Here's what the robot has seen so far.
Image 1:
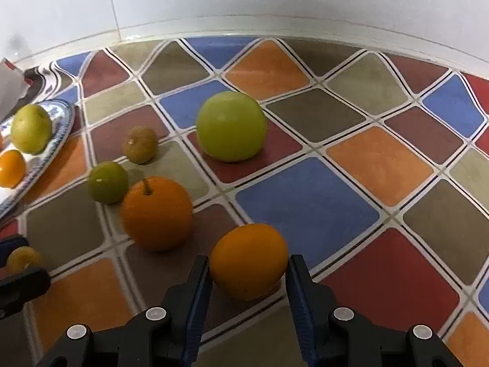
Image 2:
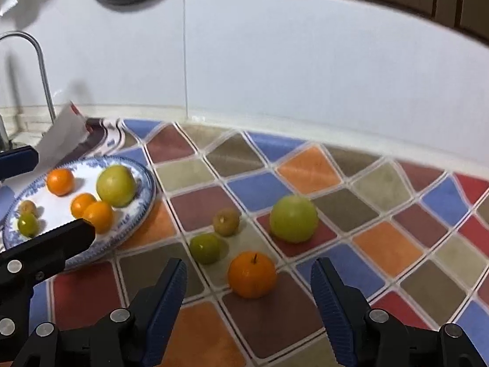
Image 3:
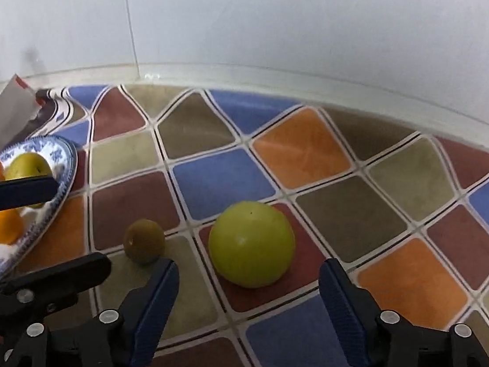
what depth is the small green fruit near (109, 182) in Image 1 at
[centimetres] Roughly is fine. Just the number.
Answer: 16
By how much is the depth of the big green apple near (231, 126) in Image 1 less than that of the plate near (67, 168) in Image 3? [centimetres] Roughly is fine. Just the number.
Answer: 5
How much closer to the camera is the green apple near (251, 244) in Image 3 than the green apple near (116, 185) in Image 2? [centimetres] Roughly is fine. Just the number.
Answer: 15
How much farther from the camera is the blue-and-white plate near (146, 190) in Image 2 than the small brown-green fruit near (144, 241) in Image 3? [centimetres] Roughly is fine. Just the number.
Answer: 16
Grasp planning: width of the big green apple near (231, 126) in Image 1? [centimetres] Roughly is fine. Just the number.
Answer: 5
